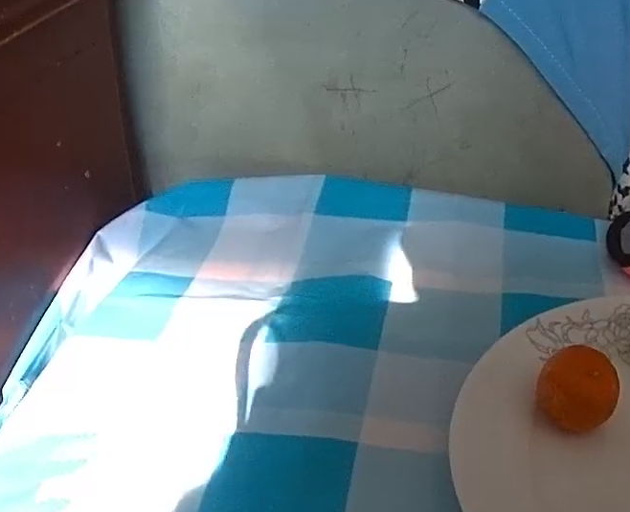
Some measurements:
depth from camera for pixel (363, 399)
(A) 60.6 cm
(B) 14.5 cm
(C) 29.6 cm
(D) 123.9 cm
(C) 29.6 cm

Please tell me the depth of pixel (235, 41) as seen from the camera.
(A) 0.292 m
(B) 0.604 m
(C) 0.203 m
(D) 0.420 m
(D) 0.420 m

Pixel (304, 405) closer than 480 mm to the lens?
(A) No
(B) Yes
(B) Yes

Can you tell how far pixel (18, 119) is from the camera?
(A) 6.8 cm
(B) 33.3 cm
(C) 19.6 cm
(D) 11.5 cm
(B) 33.3 cm

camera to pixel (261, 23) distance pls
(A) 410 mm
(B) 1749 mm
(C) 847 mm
(A) 410 mm

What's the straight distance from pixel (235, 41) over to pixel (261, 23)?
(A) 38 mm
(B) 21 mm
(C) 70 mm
(B) 21 mm

